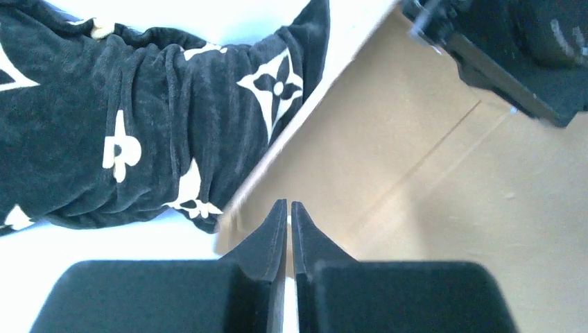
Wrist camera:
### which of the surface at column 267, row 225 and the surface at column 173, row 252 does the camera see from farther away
The surface at column 173, row 252.

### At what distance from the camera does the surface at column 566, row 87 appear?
12.3 cm.

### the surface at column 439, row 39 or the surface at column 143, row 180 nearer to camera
The surface at column 439, row 39.

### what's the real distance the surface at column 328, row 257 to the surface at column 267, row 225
3.4 cm.

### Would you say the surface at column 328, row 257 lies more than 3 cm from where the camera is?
Yes.

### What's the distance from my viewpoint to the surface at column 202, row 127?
45.1 cm.

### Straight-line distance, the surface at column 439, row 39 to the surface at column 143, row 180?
47.0 cm.

